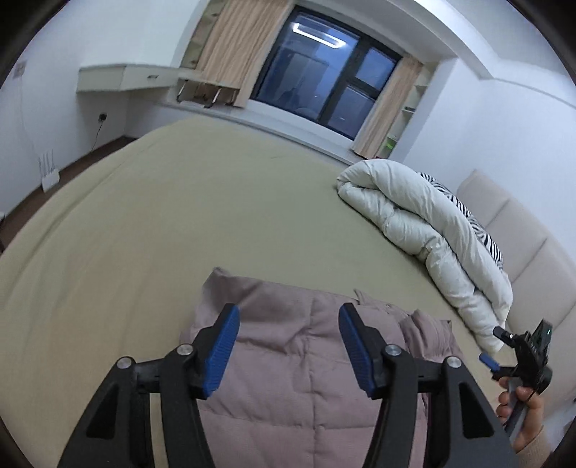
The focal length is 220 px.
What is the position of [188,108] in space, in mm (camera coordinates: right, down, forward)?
(-836, -1174, 1447)

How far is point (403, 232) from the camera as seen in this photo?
680 millimetres

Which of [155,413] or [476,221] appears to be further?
[476,221]

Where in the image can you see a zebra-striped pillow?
(482, 230)

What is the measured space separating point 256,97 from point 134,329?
280.5cm

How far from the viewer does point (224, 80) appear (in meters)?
1.897

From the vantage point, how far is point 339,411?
20.5cm

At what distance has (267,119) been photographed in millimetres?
2021

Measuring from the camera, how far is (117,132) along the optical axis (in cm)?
137.7

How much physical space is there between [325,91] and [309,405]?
9.721 feet

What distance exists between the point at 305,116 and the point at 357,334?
289.2cm

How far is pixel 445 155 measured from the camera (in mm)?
1681

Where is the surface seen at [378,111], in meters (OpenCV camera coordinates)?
(1.089, -1.643, 2.137)

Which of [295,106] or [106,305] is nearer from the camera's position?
[106,305]

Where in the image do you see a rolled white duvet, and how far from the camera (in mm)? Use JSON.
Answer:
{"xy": [425, 230], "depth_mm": 634}

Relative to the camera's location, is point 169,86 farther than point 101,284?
Yes

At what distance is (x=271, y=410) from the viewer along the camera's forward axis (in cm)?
18.8

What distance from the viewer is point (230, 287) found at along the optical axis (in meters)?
0.270

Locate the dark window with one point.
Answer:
(324,68)

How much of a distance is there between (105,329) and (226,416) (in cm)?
17.0
